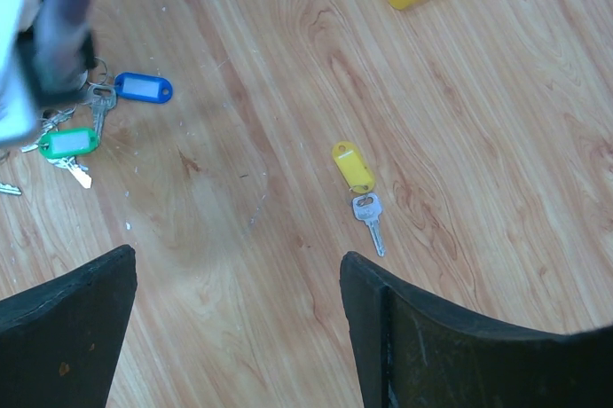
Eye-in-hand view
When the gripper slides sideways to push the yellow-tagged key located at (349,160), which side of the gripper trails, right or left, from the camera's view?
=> left
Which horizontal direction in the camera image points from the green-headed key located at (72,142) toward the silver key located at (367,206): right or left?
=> right
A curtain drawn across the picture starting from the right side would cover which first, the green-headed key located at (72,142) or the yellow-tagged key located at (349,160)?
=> the yellow-tagged key
